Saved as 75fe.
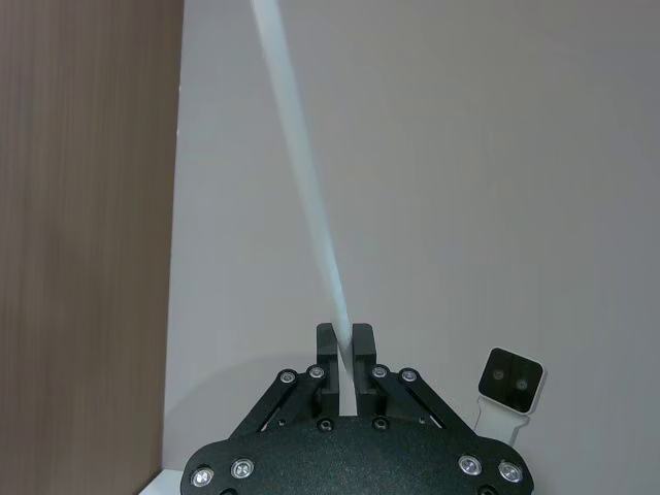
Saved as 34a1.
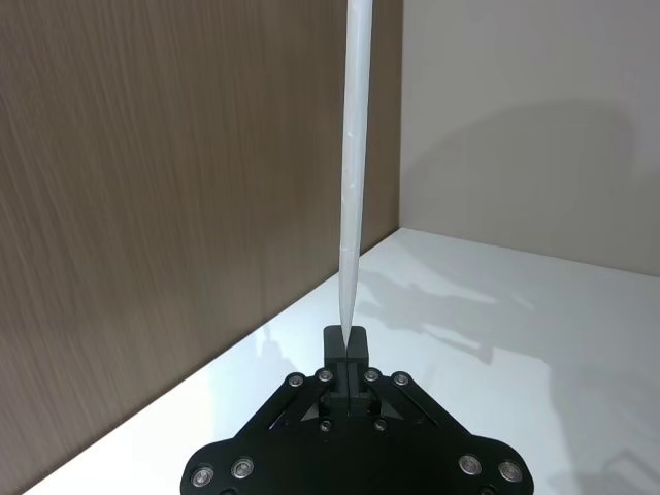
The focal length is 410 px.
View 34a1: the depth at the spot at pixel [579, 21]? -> About 51 centimetres.
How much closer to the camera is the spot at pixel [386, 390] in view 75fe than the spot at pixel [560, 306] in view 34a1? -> 36 centimetres.
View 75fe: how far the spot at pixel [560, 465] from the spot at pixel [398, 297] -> About 37 centimetres.
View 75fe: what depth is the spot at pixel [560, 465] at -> About 65 centimetres.
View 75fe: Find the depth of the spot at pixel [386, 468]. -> About 11 centimetres.
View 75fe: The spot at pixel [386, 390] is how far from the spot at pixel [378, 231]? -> About 55 centimetres.
